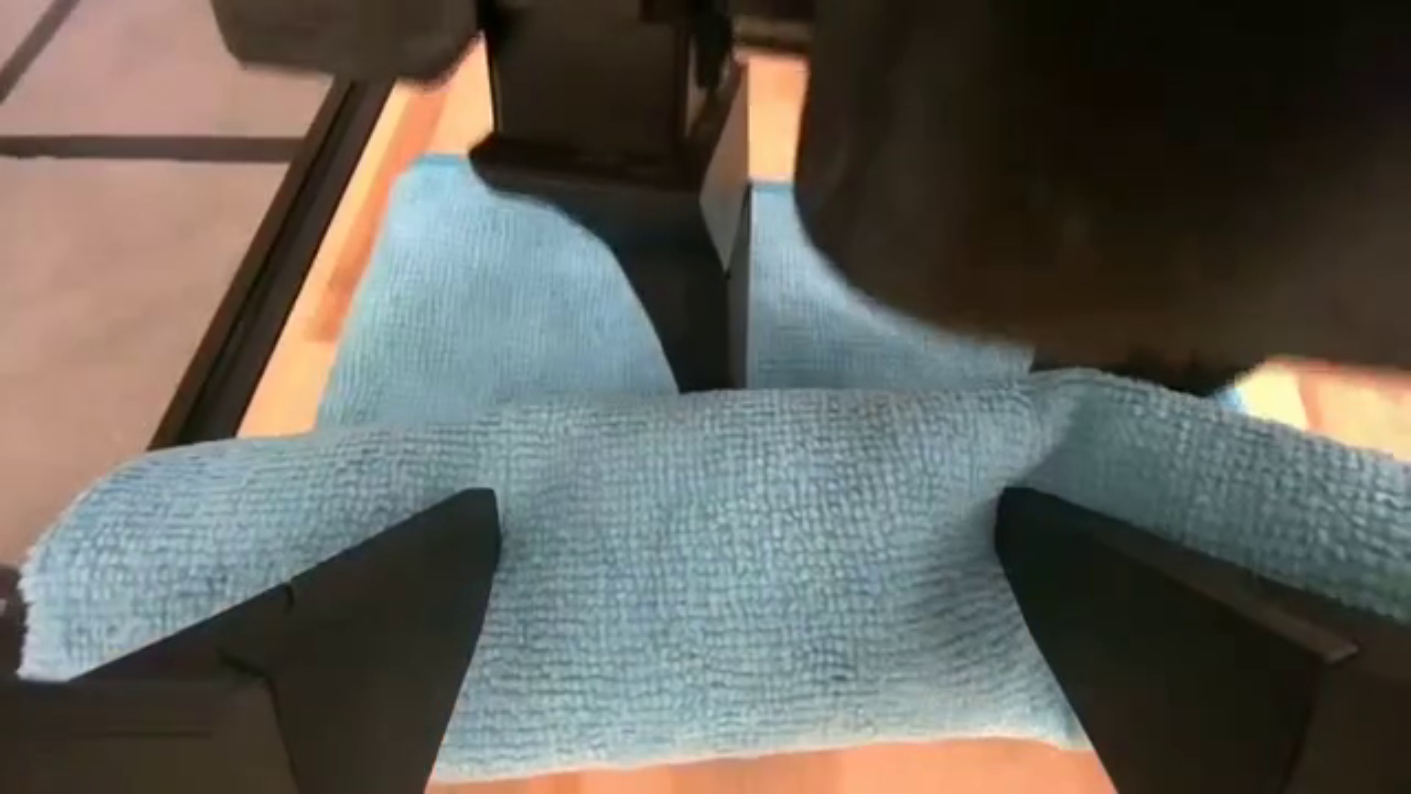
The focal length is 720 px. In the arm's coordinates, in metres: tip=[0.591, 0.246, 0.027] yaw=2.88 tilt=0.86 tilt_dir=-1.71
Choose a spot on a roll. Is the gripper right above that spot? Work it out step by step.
Roll: at (750, 530)
Where the gripper would land: (776, 527)
Error right in the picture ≈ -0.004 m
Error up in the picture ≈ 0.000 m
Picture right, in the arm's axes = (cos(yaw), sin(yaw)) = (cos(2.88), sin(2.88)) = (-0.966, 0.259)
Picture up, in the arm's axes = (-sin(yaw), cos(yaw)) = (-0.259, -0.966)
Move = error right × picture right + error up × picture up = -0.004 × (-0.966, 0.259) + 0.000 × (-0.259, -0.966) = (0.004, -0.001) m
New position = tip + move = (0.591, 0.246) + (0.004, -0.001) = (0.595, 0.245) m
Length of the move = √(0.004² + (-0.001)²) = 0.004 m
Lined up (within 0.02 m)? 0.004 < 0.02, so yes
